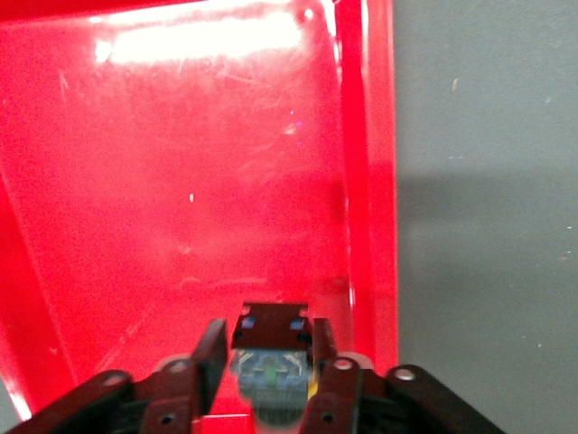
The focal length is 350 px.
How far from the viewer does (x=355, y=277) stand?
0.226 meters

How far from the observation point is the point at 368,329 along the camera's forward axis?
0.219 meters

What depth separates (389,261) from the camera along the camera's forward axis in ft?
0.640

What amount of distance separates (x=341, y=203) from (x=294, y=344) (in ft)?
0.317

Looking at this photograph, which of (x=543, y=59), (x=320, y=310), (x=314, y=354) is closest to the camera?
(x=314, y=354)

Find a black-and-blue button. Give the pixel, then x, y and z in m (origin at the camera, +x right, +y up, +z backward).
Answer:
(272,358), at (-0.008, -0.058, -0.148)

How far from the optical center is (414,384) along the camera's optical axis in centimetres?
10.3

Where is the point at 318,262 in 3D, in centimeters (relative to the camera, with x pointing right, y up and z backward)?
(1.7, -2.7, -22.9)

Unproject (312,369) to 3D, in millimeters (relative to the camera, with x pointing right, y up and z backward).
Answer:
(9, -61, -144)

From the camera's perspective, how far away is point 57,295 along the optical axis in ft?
0.812

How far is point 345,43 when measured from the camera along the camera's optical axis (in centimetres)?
18.4

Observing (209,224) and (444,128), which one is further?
(209,224)

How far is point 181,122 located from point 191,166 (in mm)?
27

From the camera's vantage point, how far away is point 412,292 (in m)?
0.233

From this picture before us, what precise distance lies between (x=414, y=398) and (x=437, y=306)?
0.152m

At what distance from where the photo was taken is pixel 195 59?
19.6cm

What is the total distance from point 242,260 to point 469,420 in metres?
0.164

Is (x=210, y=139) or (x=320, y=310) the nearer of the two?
(x=210, y=139)
